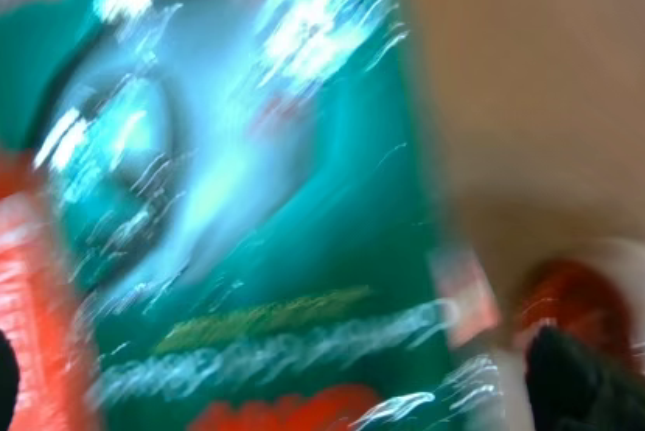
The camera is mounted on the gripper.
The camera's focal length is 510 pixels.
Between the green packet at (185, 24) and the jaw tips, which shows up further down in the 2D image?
The jaw tips are further down in the 2D image.
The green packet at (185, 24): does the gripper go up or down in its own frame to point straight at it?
Move the gripper up.
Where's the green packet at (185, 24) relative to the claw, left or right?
left
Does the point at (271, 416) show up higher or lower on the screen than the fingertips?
The point at (271, 416) is lower in the picture.
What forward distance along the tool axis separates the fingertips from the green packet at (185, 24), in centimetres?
Around 8.6 cm forward.
